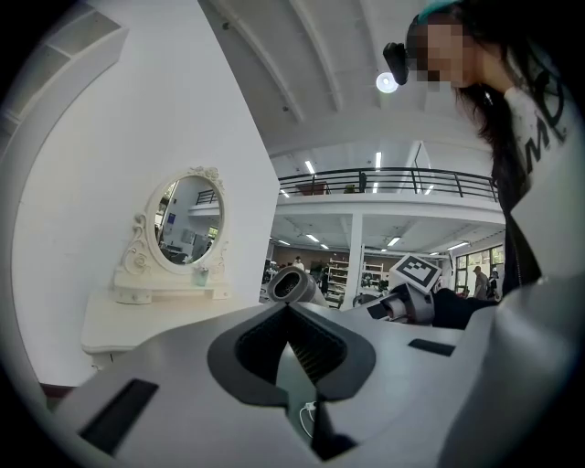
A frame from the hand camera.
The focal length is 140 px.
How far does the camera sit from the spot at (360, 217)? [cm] 271 centimeters
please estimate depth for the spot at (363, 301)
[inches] 87 inches
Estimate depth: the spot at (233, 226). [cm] 104 centimeters
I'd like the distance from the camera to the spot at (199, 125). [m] 0.66 meters
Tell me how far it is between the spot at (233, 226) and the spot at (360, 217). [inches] 101 inches
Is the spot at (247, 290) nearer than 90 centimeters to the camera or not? No
